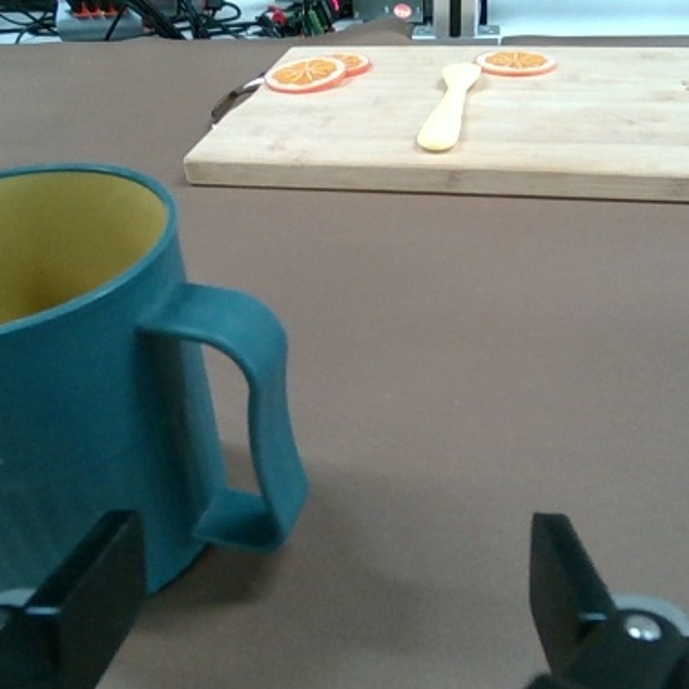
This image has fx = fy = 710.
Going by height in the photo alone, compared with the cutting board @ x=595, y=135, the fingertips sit lower.
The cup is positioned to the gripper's left.
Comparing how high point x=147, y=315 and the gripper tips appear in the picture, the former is higher.
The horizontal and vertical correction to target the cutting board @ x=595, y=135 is 0.134 m to the right and 0.130 m up.
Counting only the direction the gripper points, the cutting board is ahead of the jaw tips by 0.256 m.
